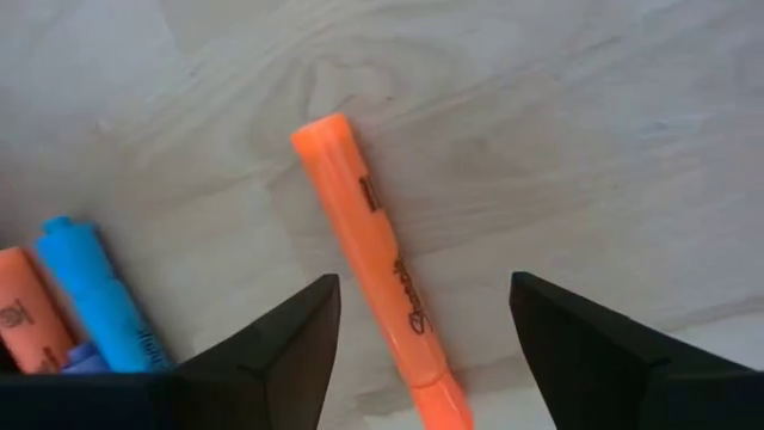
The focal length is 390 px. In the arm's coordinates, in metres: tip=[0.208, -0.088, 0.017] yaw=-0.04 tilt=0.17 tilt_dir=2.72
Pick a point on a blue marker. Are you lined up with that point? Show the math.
Blue marker: at (73, 256)
Spot straight below the gripper: (426, 255)
Error right in the picture ≈ -0.130 m
Error up in the picture ≈ -0.003 m
Picture right, in the arm's axes = (cos(yaw), sin(yaw)) = (cos(-0.04), sin(-0.04)) = (0.999, -0.040)
Picture up, in the arm's axes = (-sin(yaw), cos(yaw)) = (0.040, 0.999)
Move = error right × picture right + error up × picture up = -0.130 × (0.999, -0.040) + (-0.003) × (0.040, 0.999) = (-0.130, 0.002) m
Target = tip + move = (0.208, -0.088) + (-0.130, 0.002) = (0.078, -0.086) m
Distance to move = √((-0.130)² + 0.002²) = 0.130 m
Lined up (within 0.02 m)? 0.130 ≥ 0.02, so no
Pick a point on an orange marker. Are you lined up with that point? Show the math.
Orange marker: at (325, 142)
Spot straight below the gripper: (426, 255)
Error right in the picture ≈ -0.030 m
Error up in the picture ≈ 0.039 m
Picture right, in the arm's axes = (cos(yaw), sin(yaw)) = (cos(-0.04), sin(-0.04)) = (0.999, -0.040)
Picture up, in the arm's axes = (-sin(yaw), cos(yaw)) = (0.040, 0.999)
Move = error right × picture right + error up × picture up = -0.030 × (0.999, -0.040) + 0.039 × (0.040, 0.999) = (-0.028, 0.040) m
Target = tip + move = (0.208, -0.088) + (-0.028, 0.040) = (0.180, -0.048) m
Distance to move = √((-0.028)² + 0.040²) = 0.049 m
Lined up (within 0.02 m)? 0.049 ≥ 0.02, so no
